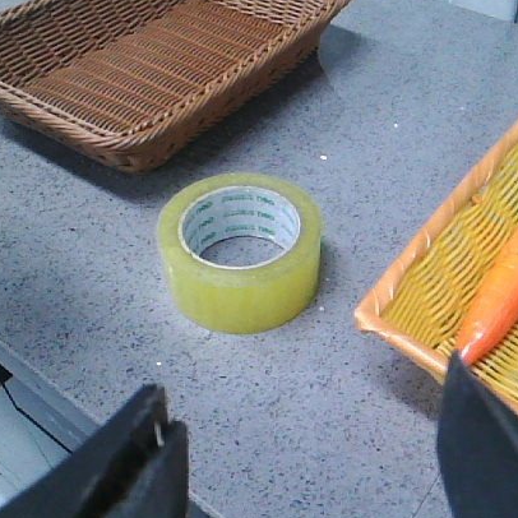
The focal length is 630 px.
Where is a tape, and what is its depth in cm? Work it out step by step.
Location: (250, 299)
Edge pixels: (161, 253), (319, 253)
Apparent size = 319 - 161 = 158 px
Real size ≈ 10.1 cm
Distance from the camera = focal length × real size / apparent size = 630 × 10.1 / 158 = 40.3 cm
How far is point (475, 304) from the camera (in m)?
0.40
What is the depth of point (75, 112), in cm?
56.6
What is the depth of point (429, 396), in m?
0.38
